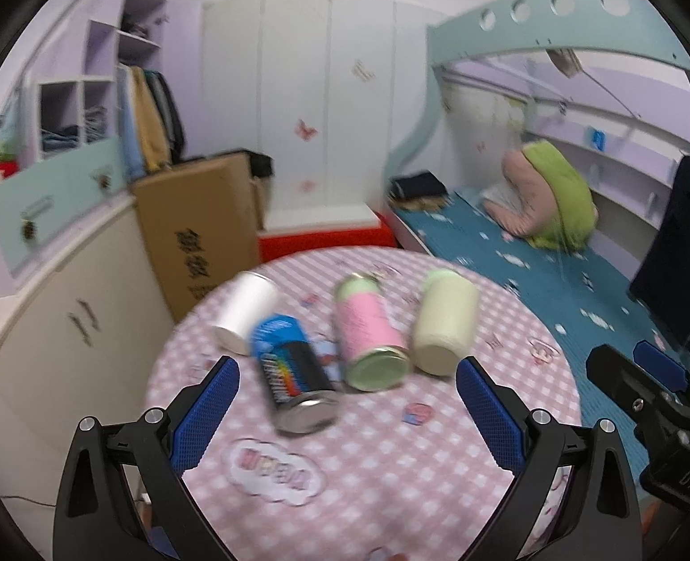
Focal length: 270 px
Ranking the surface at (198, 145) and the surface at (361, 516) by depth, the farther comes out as the surface at (198, 145).
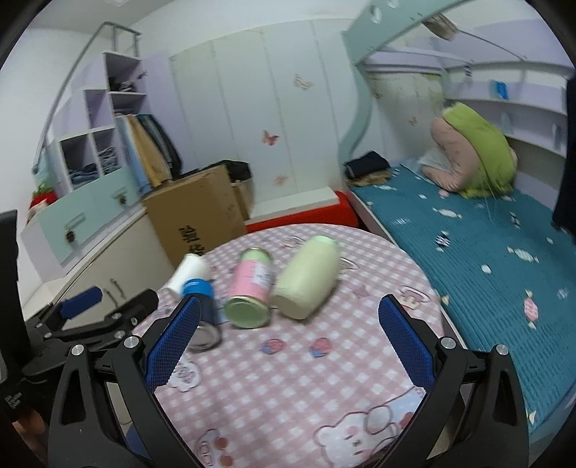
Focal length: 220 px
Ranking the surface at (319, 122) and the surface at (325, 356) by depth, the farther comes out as the surface at (319, 122).
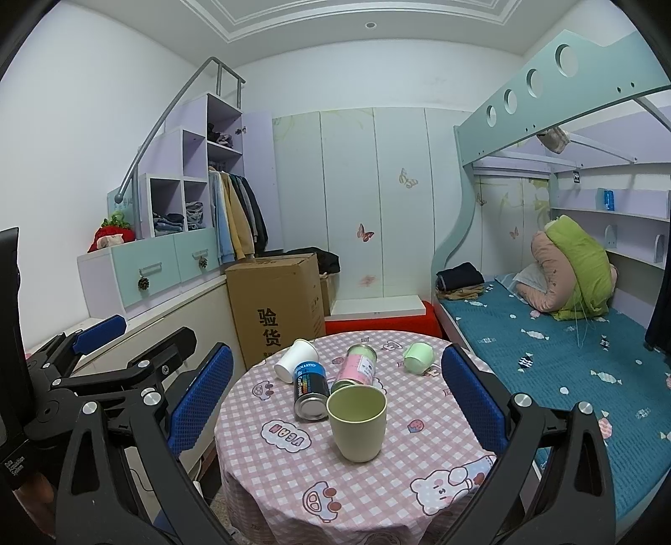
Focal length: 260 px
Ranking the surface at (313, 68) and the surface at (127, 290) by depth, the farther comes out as the surface at (313, 68).
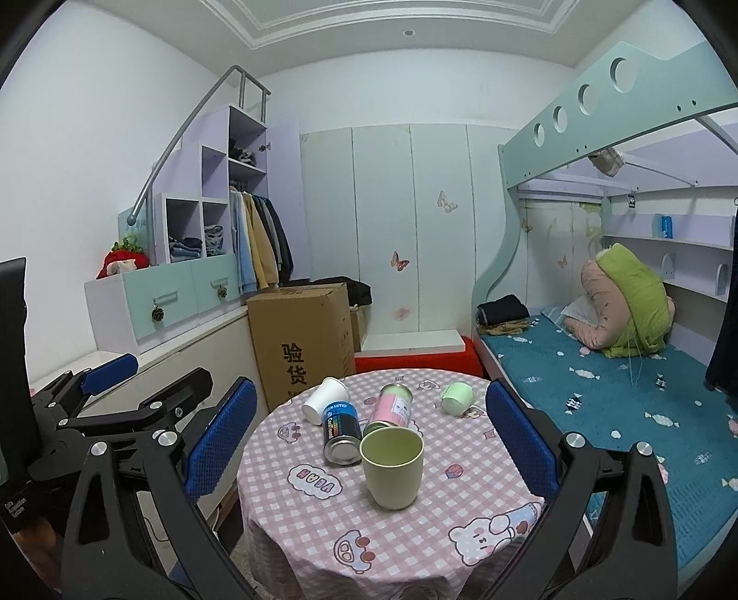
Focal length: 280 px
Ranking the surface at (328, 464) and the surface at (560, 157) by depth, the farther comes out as the surface at (560, 157).
